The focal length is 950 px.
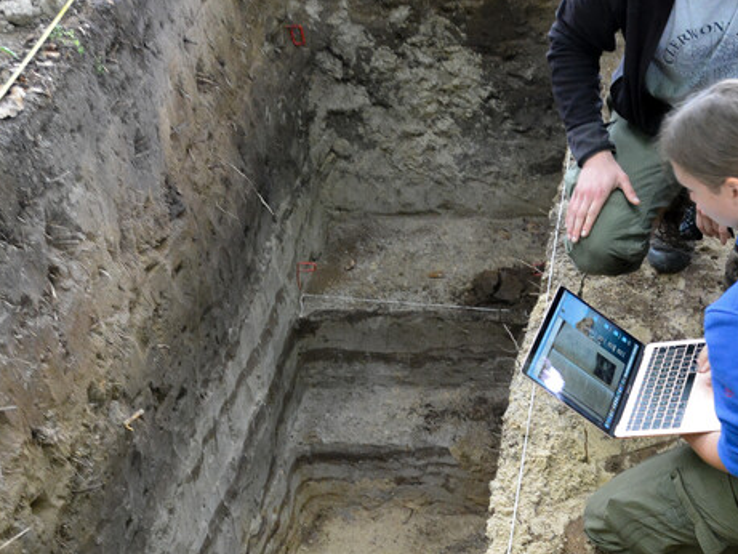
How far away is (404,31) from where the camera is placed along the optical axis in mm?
4529

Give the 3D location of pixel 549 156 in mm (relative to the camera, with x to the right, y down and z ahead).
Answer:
(907, -606, 4708)

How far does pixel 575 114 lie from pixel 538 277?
1891mm

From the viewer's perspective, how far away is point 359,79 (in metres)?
4.69

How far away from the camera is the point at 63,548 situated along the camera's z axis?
2.91 meters

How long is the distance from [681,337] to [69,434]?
1844mm

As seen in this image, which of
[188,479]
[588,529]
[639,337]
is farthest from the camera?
[188,479]

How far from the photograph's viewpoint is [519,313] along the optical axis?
177 inches

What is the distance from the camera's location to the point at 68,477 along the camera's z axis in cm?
291

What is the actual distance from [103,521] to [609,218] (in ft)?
5.94

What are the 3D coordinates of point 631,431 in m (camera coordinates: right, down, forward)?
(0.63, 0.37, 2.29)

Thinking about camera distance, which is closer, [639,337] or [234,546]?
[639,337]

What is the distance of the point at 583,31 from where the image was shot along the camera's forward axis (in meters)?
2.58

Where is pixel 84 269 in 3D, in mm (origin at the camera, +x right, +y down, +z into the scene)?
(-876, -25, 3018)

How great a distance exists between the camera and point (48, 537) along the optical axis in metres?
2.84

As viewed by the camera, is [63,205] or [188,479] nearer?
[63,205]

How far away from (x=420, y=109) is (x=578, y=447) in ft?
8.11

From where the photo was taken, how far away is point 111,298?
3143mm

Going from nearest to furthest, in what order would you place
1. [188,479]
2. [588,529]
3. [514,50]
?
[588,529]
[188,479]
[514,50]

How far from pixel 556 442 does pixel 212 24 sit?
7.24 feet

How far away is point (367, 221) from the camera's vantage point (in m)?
5.01

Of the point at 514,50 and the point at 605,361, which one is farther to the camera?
the point at 514,50

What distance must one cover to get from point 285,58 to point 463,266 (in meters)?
1.32
